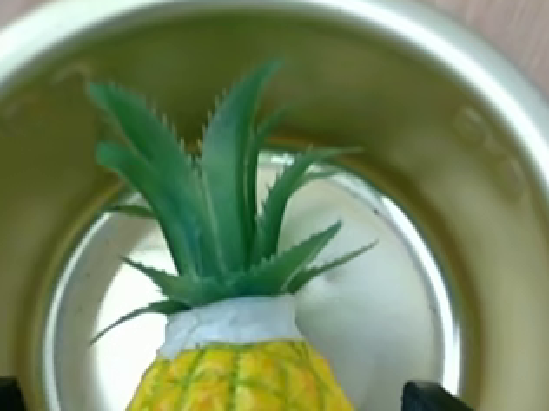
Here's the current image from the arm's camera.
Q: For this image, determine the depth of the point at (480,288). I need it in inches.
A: Maybe 7.0 inches.
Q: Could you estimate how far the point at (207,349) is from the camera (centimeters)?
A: Roughly 15.1 centimeters from the viewpoint.
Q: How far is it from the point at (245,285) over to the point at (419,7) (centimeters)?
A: The distance is about 7.3 centimeters.
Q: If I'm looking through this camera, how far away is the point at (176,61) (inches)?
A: Around 6.6 inches.
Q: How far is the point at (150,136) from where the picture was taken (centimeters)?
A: It's 15.9 centimeters away.
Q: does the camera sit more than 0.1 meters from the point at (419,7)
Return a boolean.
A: True
